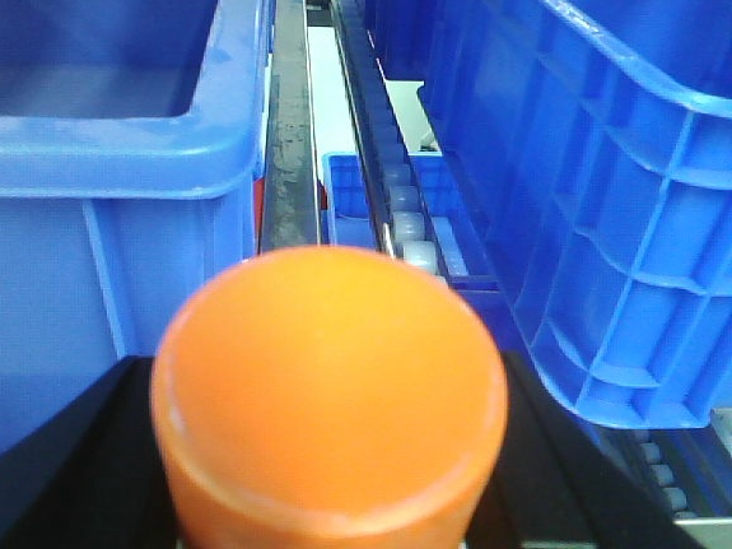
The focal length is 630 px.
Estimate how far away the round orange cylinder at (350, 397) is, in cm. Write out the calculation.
True span ≈ 4.2 cm
Endpoints: (152, 397), (507, 397)
Span in pixels = 507 - 152 = 355 px
Depth = focal length * true span / span in pixels = 630 * 4.2 / 355 = 7.5 cm
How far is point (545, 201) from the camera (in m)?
0.31
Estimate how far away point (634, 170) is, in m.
0.24
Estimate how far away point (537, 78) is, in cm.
31.6
